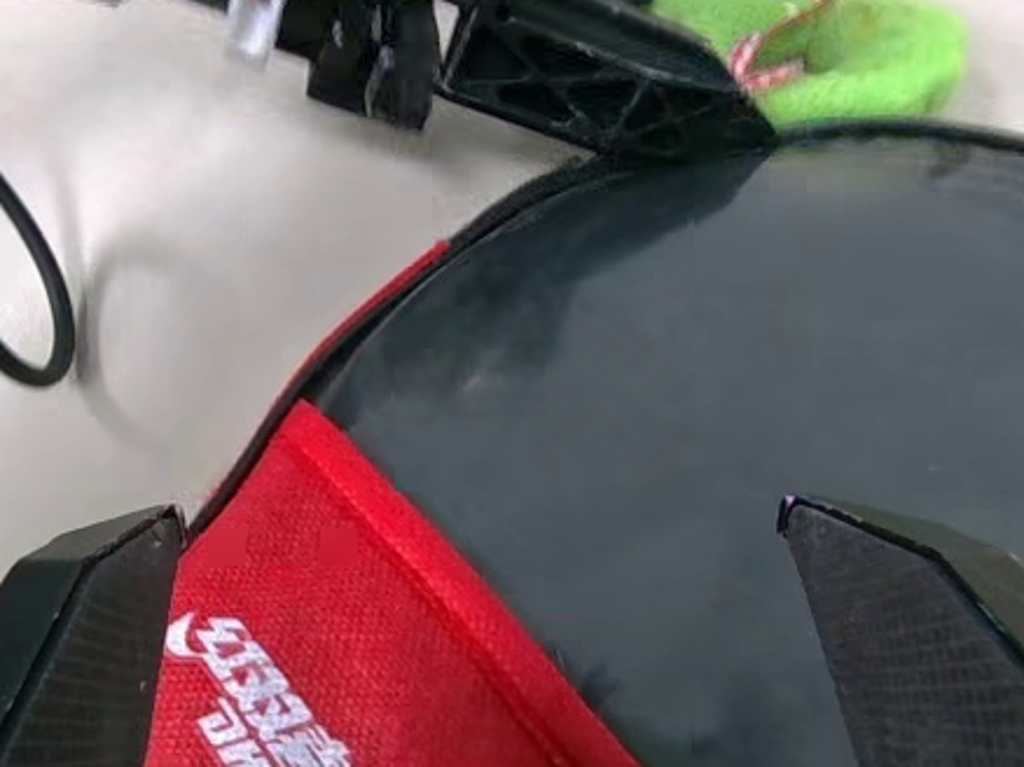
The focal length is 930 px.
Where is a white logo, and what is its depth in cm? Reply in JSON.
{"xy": [279, 756], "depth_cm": 13.5}
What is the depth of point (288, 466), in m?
0.17
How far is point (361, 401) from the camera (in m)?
0.19
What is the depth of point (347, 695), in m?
0.14
